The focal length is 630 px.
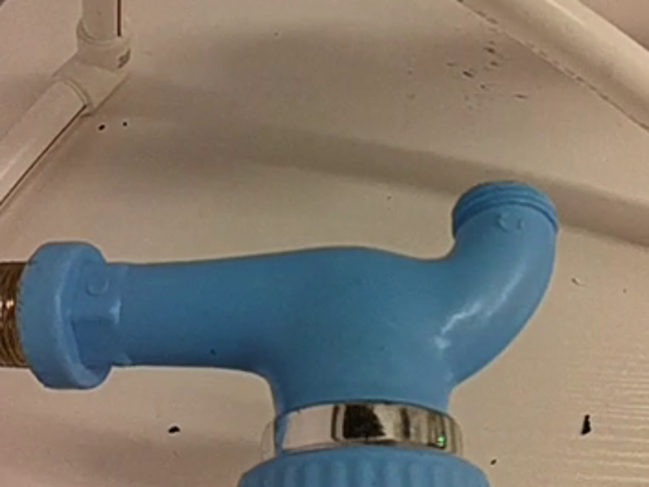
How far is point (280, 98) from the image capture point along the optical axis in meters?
0.339

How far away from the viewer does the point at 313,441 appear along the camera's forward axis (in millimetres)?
78

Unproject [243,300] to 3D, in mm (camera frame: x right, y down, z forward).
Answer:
(-12, 9, 93)

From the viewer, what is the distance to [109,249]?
11.54 inches

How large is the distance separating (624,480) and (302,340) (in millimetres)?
167

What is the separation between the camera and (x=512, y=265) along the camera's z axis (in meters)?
0.099

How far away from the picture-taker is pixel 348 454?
7.2 centimetres

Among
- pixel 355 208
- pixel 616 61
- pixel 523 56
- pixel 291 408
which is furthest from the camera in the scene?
pixel 523 56

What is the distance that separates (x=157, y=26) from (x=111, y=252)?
0.192 meters

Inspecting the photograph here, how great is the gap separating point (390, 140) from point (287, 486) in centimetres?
25.0

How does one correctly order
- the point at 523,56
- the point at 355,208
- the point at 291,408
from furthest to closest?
the point at 523,56, the point at 355,208, the point at 291,408

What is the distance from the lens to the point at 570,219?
0.262 metres

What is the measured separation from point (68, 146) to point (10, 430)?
0.566 ft

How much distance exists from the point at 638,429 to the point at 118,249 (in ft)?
0.792

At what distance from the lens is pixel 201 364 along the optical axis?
0.315ft

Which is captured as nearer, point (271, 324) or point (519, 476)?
point (271, 324)

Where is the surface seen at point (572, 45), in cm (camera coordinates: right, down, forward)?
(8.4, -6.7, 19.3)

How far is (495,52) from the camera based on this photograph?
336 millimetres

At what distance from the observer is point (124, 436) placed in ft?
0.773

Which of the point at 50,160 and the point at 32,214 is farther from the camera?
the point at 50,160

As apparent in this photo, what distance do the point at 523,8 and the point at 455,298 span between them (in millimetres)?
139

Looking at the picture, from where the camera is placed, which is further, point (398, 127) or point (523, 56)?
point (523, 56)

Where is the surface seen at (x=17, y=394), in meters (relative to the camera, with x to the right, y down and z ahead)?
(-0.137, 0.068, 0.253)
